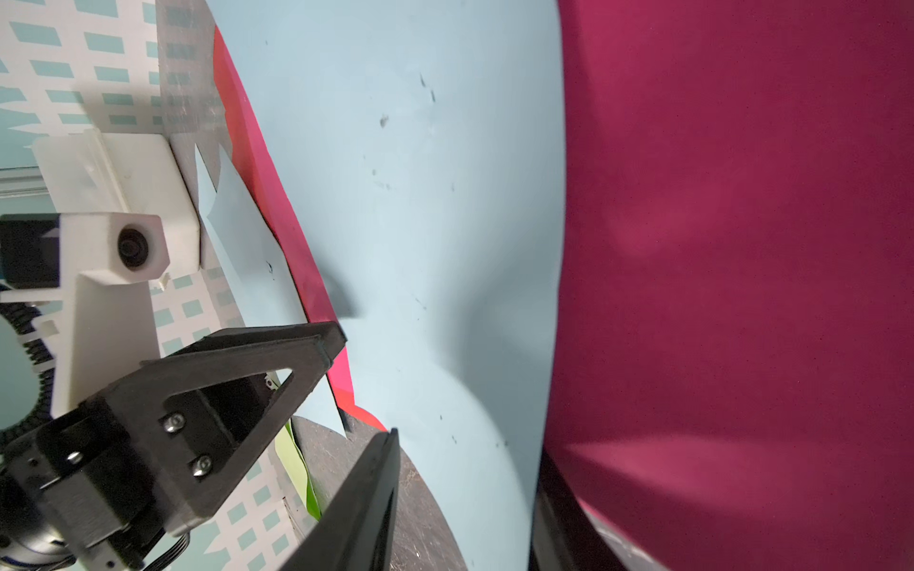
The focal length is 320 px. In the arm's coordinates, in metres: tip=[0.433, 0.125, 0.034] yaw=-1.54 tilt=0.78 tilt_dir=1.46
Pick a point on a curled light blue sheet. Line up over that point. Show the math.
Curled light blue sheet: pixel (404, 98)
Spot straight below the gripper: (494, 419)
Gap right in the picture ≈ -0.022 m
Gap up in the picture ≈ 0.092 m
Picture right, in the arm's axes = (cos(yaw), sin(yaw)) = (cos(-1.54), sin(-1.54)) = (0.031, -1.000)
Picture up, in the arm's axes = (-sin(yaw), cos(yaw)) = (1.000, 0.031)
Move = gap right × picture right + gap up × picture up = -0.022 × (0.031, -1.000) + 0.092 × (1.000, 0.031) = (0.091, 0.025) m
Target = tip + move = (0.433, 0.125) + (0.091, 0.025) = (0.524, 0.150) m
Distance to move = √(0.091² + 0.025²) = 0.094 m
Lined up before the move (within 0.02 m)? 0.094 ≥ 0.02, so no
